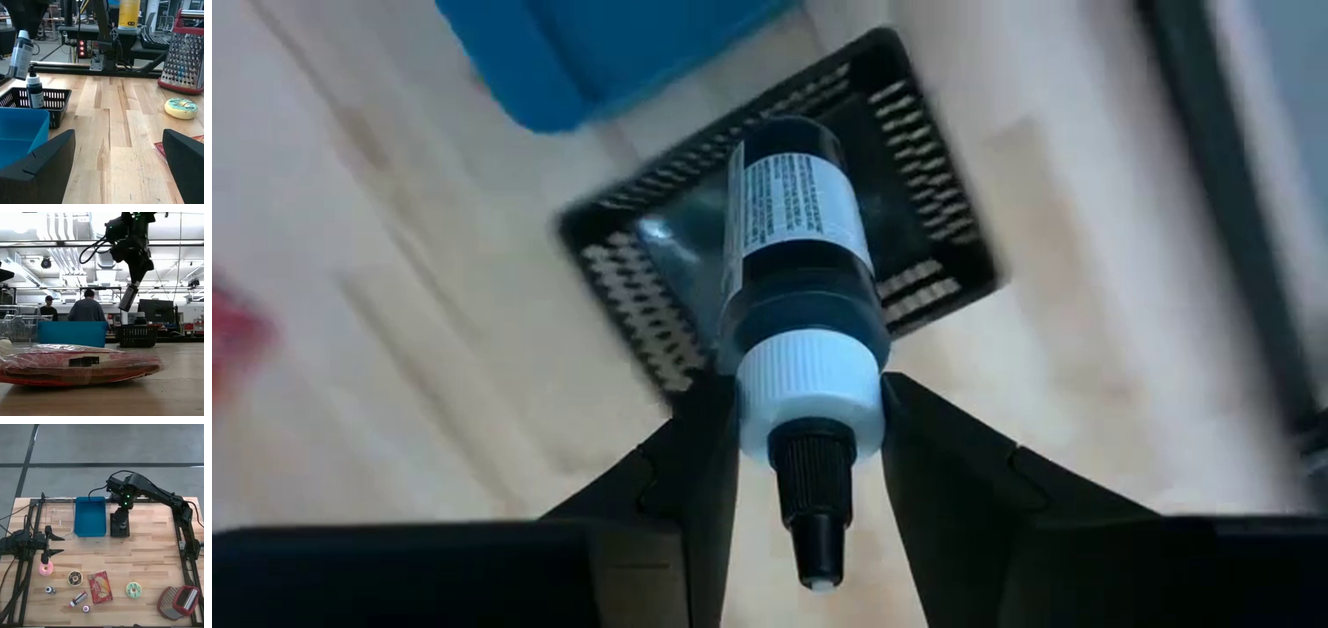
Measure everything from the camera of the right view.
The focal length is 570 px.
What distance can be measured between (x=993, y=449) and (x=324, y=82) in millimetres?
335

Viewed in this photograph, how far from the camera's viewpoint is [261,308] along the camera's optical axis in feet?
0.979

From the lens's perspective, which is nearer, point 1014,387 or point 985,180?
point 985,180

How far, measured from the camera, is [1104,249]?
0.922ft

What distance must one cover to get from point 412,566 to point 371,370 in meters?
0.339

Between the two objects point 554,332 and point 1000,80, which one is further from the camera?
point 554,332

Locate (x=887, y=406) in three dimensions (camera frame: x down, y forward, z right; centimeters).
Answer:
(1.7, 9.6, 2.0)

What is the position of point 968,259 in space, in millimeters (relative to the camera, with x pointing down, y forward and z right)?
(-21, 239, 85)

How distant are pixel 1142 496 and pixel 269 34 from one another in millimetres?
506

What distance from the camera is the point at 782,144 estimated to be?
14.5cm

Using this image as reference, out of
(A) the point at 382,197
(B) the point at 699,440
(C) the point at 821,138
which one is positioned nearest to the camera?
(B) the point at 699,440

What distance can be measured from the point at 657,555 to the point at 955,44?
26.9 cm

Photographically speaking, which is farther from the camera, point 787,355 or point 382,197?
point 382,197

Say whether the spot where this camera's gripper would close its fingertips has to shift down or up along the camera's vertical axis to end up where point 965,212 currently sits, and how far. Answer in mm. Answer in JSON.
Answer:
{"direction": "up", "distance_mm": 58}

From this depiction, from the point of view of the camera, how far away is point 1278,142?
257 millimetres

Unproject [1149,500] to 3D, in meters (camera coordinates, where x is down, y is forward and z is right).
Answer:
(0.108, 0.318, 0.216)

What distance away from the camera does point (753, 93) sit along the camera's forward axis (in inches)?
10.46

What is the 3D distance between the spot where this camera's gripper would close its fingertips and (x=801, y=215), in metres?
0.040

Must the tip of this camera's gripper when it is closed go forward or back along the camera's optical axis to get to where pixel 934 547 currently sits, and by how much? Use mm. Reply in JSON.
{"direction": "back", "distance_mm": 29}

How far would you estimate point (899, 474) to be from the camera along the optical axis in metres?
0.092

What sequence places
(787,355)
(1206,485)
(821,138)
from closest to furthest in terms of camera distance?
1. (787,355)
2. (821,138)
3. (1206,485)

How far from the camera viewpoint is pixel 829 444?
9.1 cm

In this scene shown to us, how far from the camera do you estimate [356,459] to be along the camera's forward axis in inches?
12.75

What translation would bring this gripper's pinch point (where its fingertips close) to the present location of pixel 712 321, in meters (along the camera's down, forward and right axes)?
(-0.012, 0.183, -0.040)

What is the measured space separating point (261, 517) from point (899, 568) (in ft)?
1.255

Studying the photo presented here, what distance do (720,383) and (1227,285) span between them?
30.5cm

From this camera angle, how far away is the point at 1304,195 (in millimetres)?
266
